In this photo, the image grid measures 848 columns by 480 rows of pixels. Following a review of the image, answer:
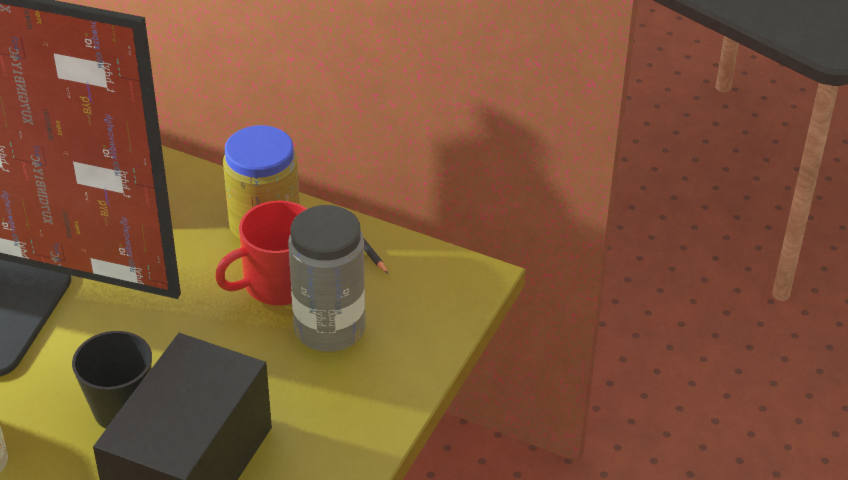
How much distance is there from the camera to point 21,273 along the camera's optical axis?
1.75 meters

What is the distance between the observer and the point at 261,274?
170.4 cm

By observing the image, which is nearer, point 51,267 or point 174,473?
point 174,473

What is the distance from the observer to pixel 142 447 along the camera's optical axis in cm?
146.2

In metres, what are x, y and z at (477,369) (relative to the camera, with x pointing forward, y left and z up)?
(2.323, -0.076, -0.185)

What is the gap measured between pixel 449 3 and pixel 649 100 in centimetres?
111.3

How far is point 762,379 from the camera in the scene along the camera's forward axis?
8.112 feet

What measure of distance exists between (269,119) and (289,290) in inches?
20.55

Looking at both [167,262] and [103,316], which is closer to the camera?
[167,262]

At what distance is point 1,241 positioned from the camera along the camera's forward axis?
162.6 cm

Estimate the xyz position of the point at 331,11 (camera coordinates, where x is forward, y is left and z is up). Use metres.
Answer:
(2.014, 0.115, 0.283)

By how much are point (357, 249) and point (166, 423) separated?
0.862ft

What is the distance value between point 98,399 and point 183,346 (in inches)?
3.84

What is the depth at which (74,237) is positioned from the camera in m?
1.59

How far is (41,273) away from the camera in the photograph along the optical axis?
68.82 inches

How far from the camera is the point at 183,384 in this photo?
1.52 metres
